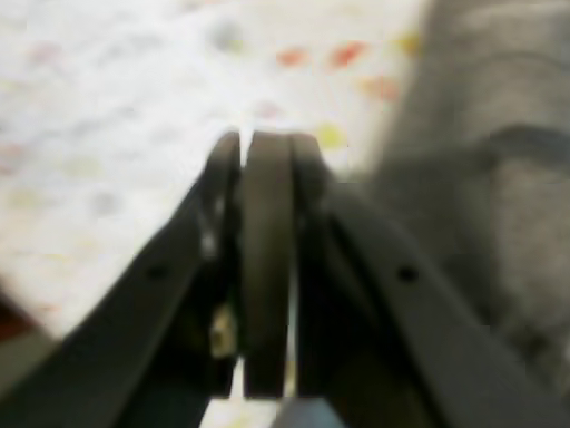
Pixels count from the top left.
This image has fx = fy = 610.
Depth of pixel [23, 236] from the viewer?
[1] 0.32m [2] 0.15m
[1] 0.32m
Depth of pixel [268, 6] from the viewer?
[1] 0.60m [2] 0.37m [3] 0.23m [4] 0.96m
[3] 0.23m
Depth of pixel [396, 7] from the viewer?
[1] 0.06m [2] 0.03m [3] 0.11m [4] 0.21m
[4] 0.21m
